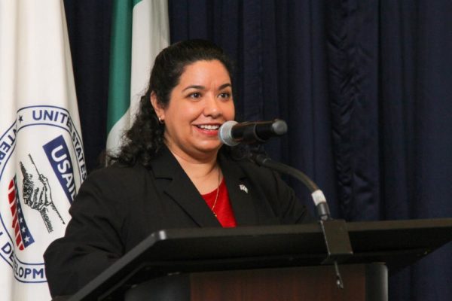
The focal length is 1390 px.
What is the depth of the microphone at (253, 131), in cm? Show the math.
Edge pixels: (218, 134), (287, 131)
Real size parallel to the image plane ≈ 14.7 cm
Size in the image = √((287 − 218)² + (134 − 131)²) = 69 px
Distance = focal length × real size ÷ size in the image = 1390 × 14.7 ÷ 69 = 296.1 cm
